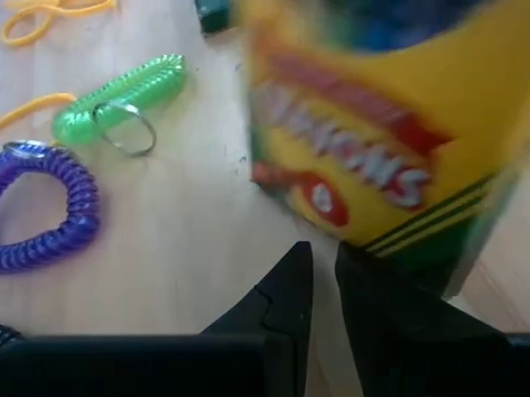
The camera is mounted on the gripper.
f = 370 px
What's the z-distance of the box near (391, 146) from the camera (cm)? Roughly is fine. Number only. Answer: 7
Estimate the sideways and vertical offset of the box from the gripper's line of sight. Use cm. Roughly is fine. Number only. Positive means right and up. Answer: [1, 4]
